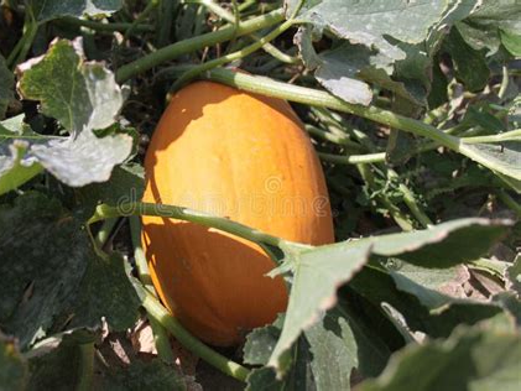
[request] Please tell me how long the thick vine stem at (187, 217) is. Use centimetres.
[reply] around 24.9 centimetres
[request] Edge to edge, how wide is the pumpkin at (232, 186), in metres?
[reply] around 0.239 metres
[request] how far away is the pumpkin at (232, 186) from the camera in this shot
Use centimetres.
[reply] around 159.5 centimetres
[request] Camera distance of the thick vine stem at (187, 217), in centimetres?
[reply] around 150.0 centimetres
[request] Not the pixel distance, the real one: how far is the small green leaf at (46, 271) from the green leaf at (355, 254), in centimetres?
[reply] around 40.6 centimetres
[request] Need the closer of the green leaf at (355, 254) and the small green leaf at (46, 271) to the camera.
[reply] the green leaf
